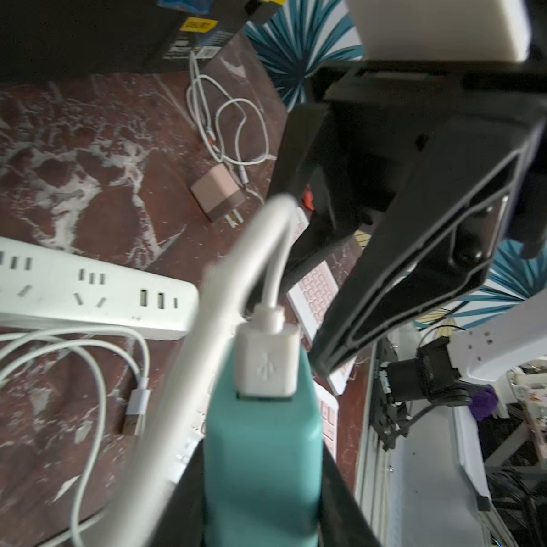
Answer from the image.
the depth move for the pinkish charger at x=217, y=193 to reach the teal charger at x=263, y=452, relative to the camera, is closer
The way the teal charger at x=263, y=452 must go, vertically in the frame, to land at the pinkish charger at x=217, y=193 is up.
